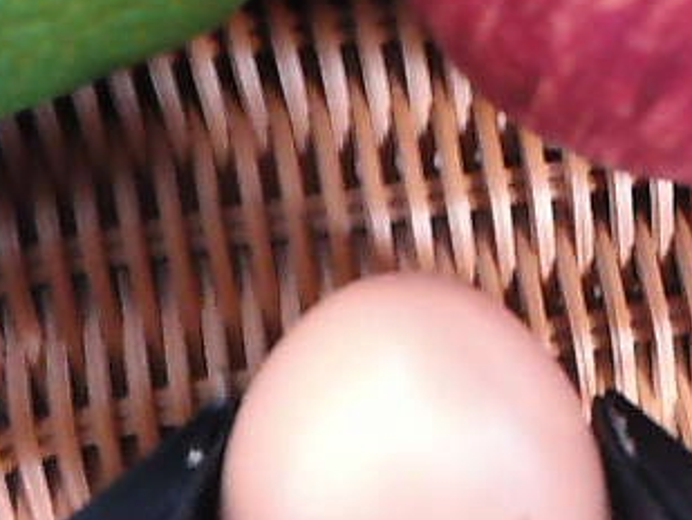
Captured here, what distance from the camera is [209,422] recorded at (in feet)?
0.393

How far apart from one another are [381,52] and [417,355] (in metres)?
0.045

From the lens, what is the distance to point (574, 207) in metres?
0.128

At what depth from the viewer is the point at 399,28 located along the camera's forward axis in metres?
0.126

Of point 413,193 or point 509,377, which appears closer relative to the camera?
point 509,377

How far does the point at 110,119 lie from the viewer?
0.430ft

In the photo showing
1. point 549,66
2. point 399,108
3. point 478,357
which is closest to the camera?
point 549,66

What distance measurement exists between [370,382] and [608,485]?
34mm

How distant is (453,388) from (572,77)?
1.46 inches

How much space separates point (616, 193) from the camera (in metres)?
0.127

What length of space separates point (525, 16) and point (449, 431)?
4.3cm

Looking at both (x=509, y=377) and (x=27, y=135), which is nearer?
(x=509, y=377)

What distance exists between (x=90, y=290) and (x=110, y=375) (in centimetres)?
1.2

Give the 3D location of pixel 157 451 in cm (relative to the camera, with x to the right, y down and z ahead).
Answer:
(-2.0, 2.0, 11.3)

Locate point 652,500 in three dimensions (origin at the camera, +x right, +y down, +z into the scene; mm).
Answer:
(30, 23, 100)

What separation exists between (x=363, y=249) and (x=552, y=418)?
4.0 centimetres

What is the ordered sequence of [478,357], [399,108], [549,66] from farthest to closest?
[399,108] > [478,357] > [549,66]

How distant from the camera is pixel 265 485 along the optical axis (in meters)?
0.100

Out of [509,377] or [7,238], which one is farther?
[7,238]

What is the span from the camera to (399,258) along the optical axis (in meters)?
0.133

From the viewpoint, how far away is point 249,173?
130mm

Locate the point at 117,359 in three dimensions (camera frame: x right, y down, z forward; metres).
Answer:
(-0.030, 0.013, 0.139)

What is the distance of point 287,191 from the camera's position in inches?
5.12
